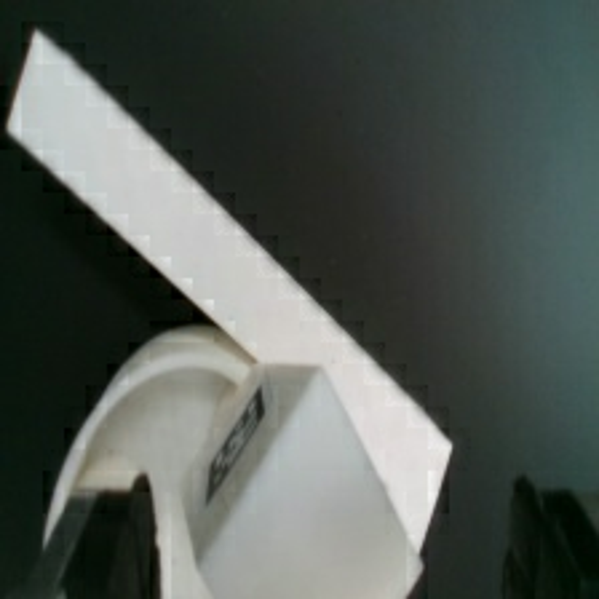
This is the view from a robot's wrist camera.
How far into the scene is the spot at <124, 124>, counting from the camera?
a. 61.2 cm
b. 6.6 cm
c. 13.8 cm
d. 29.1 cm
c
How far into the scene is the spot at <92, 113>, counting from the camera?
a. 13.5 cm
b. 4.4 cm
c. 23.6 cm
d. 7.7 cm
a
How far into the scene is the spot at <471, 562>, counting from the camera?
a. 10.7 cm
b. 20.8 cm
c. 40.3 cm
b
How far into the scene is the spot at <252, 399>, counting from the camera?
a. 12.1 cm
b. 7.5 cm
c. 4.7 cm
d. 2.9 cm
a
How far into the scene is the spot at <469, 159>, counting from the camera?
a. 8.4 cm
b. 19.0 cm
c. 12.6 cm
b
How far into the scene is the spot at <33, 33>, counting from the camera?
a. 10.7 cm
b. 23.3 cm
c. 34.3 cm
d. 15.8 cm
d
